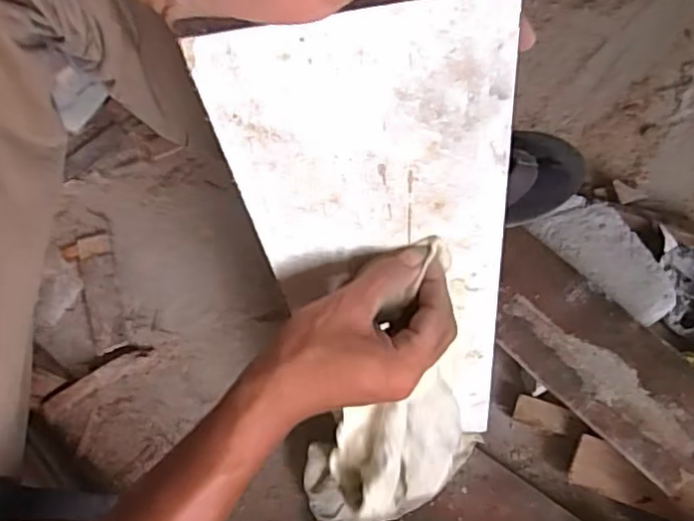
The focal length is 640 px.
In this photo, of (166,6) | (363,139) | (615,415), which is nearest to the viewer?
(166,6)

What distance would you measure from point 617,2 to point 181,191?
26.28 inches

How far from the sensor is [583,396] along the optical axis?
0.606 metres

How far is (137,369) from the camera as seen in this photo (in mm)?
759

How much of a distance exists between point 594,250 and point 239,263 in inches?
16.75

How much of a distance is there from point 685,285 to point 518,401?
242 millimetres

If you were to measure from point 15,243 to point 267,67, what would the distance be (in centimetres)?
20.2

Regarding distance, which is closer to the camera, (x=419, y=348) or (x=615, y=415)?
(x=419, y=348)

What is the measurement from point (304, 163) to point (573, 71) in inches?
25.73

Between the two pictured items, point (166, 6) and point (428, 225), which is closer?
point (166, 6)

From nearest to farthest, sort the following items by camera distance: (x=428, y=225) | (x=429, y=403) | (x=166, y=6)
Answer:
(x=166, y=6)
(x=428, y=225)
(x=429, y=403)

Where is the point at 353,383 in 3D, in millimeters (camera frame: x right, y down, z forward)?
(5, 71, 361)

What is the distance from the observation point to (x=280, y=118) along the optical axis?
12.75 inches

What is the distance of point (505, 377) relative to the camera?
0.705 metres

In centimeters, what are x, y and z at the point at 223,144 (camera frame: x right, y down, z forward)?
(-5.9, -5.6, 33.2)

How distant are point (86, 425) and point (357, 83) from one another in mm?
580

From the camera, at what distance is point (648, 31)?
35.05 inches

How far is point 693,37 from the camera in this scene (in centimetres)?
87.1

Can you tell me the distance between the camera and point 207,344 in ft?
2.501

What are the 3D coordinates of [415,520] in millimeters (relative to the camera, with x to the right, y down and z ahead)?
(72, 271, 635)

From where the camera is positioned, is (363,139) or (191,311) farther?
(191,311)

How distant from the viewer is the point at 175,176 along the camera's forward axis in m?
0.872

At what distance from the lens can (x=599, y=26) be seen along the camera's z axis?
0.902 meters
